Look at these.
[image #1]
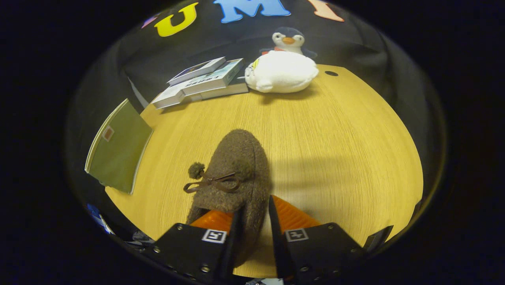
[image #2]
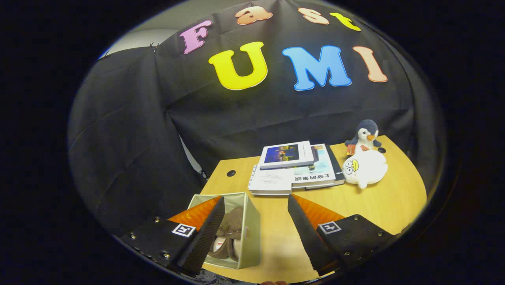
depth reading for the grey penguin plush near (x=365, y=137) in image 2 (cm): 37.9
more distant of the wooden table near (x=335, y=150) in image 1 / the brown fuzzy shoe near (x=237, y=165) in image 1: wooden table
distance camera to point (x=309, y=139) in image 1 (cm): 21.6
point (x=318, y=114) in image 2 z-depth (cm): 65.6
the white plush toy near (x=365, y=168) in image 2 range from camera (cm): 32.8
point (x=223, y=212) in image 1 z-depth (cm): 10.5
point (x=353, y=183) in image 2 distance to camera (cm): 36.0
